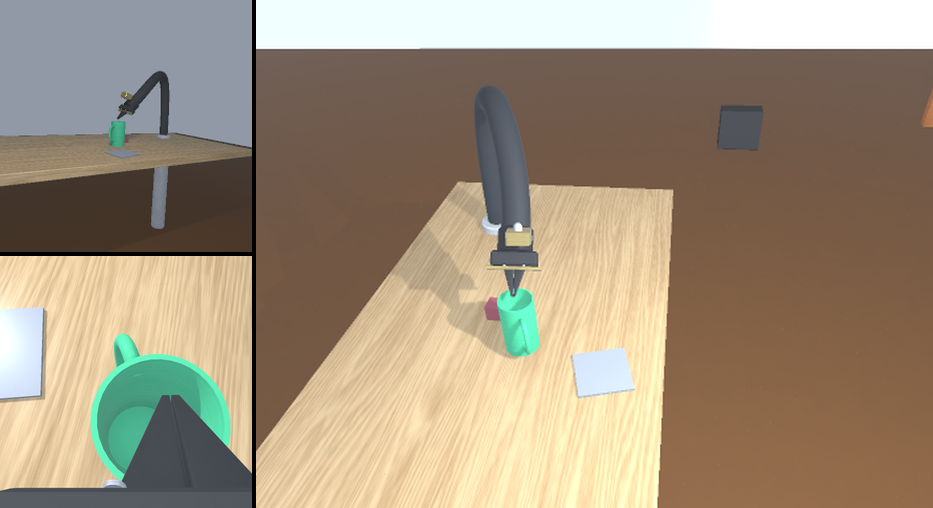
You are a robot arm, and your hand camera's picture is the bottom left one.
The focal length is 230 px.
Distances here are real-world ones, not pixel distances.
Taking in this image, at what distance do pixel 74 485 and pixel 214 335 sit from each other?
0.686ft

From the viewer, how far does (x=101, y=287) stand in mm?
272

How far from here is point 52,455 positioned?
211 mm

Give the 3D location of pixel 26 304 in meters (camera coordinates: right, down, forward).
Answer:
(-0.111, -0.086, 0.261)

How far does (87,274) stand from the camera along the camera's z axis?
0.910 feet

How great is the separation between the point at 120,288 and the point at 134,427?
0.534ft

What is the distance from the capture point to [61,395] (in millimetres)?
229

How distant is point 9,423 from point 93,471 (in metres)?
0.091

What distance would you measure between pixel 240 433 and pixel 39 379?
20.3cm

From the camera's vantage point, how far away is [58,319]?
25.6 centimetres

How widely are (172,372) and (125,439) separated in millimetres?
104

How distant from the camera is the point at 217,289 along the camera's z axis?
0.276 metres

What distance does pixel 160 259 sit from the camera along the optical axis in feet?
0.944

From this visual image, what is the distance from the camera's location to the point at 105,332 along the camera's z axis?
253 millimetres

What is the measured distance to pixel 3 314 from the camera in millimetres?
252

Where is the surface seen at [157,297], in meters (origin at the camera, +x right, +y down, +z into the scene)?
(0.037, -0.099, 0.270)

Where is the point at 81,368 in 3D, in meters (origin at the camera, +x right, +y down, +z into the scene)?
(-0.046, -0.014, 0.239)
